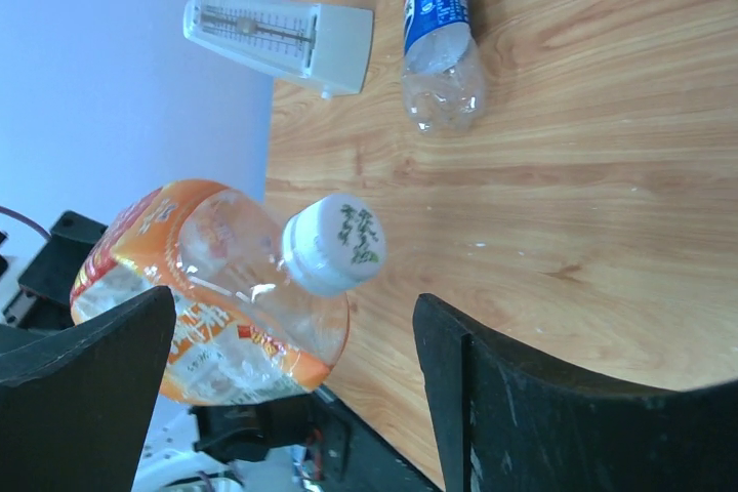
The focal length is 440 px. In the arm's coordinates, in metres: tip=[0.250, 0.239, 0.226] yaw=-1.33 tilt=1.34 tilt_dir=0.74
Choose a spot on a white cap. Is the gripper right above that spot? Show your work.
White cap: at (334, 241)
Going straight down, the gripper lands at: (650, 299)
Error right in the image ≈ 0.014 m (as if seen from straight overhead; perspective puts the point's pixel left of the landing spot)
Error up in the image ≈ 0.017 m
Image right, in the arm's axes = (cos(yaw), sin(yaw)) = (cos(-1.33), sin(-1.33)) = (0.238, -0.971)
Image up, in the arm's axes = (-sin(yaw), cos(yaw)) = (0.971, 0.238)
Move = error right × image right + error up × image up = 0.014 × (0.238, -0.971) + 0.017 × (0.971, 0.238) = (0.020, -0.010) m
Target = tip + move = (0.250, 0.239) + (0.020, -0.010) = (0.270, 0.229) m
Distance to move = √(0.020² + (-0.010)²) = 0.022 m
Lined up (within 0.02 m)? 0.022 ≥ 0.02, so no
